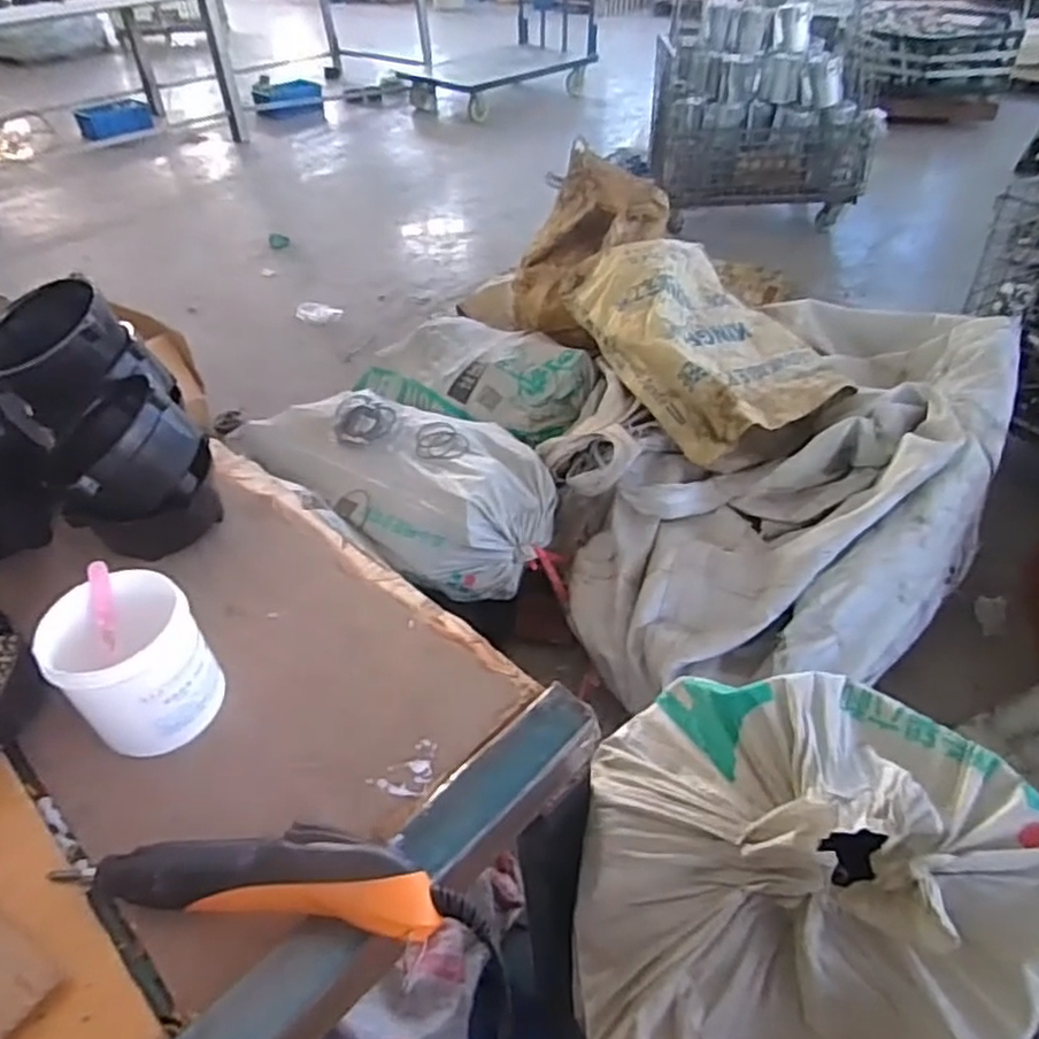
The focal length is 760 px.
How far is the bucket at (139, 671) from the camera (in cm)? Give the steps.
Opposite edges: (70, 589), (204, 731)
Real size ≈ 14.2 cm
Size in pixels = √((204 - 70)² + (731 - 589)²) = 195 px
Distance from the camera = focal length × real size / size in pixels = 760 × 14.2 / 195 = 55.3 cm
